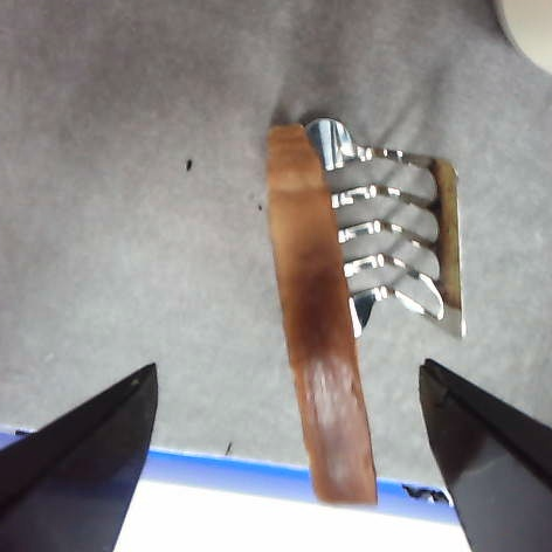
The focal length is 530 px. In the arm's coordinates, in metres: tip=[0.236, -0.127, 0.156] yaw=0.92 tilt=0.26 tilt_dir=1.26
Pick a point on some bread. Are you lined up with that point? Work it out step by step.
Bread: at (316, 305)
Where the gripper would land: (217, 253)
Error right in the picture ≈ 0.009 m
Error up in the picture ≈ 0.017 m, after correcting for the viewing angle (in raw pixels, the point is below the landing spot)
Picture right, in the arm's axes = (cos(yaw), sin(yaw)) = (cos(0.92), sin(0.92)) = (0.606, 0.796)
Picture up, in the arm's axes = (-sin(yaw), cos(yaw)) = (-0.796, 0.606)
Move = error right * picture right + error up * picture up = 0.009 * (0.606, 0.796) + 0.017 * (-0.796, 0.606) = (-0.008, 0.017) m
Goal = tip + move = (0.236, -0.127) + (-0.008, 0.017) = (0.228, -0.110) m
Distance to move = sqrt((-0.008)^2 + 0.017^2) = 0.019 m
Lined up (within 0.02 m)? 0.019 < 0.02, so yes
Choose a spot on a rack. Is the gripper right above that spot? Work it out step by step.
Rack: at (448, 239)
Where the gripper would land: (217, 253)
Error right in the picture ≈ 0.099 m
Error up in the picture ≈ 0.012 m
Picture right, in the arm's axes = (cos(yaw), sin(yaw)) = (cos(0.92), sin(0.92)) = (0.606, 0.796)
Picture up, in the arm's axes = (-sin(yaw), cos(yaw)) = (-0.796, 0.606)
Move = error right * picture right + error up * picture up = 0.099 * (0.606, 0.796) + 0.012 * (-0.796, 0.606) = (0.050, 0.086) m
Goal = tip + move = (0.236, -0.127) + (0.050, 0.086) = (0.286, -0.041) m
Distance to move = sqrt(0.050^2 + 0.086^2) = 0.099 m
Lined up (within 0.02 m)? 0.099 >= 0.02, so no
